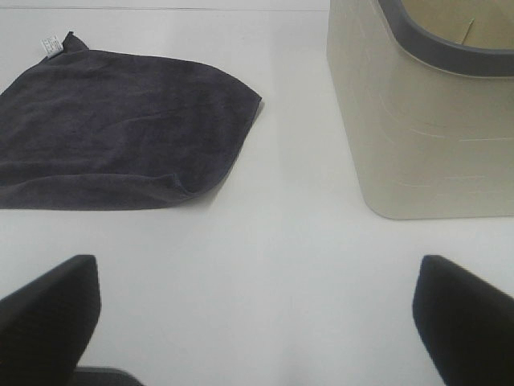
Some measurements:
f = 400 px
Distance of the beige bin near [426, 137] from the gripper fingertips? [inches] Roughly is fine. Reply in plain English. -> Roughly 9 in.
